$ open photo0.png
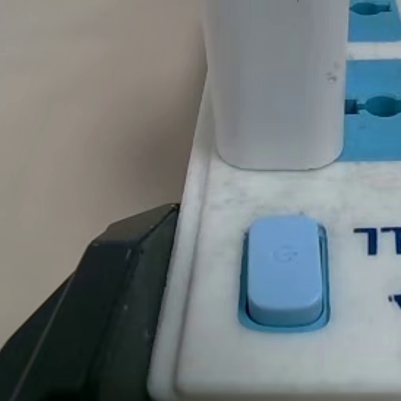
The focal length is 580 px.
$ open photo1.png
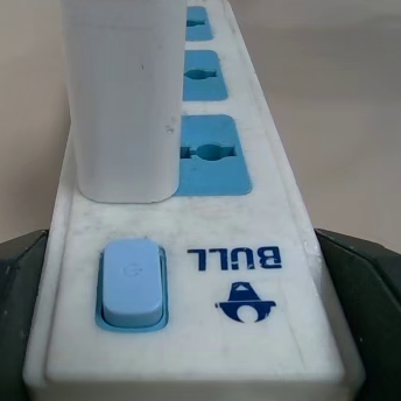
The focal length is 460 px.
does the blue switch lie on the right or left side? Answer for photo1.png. left
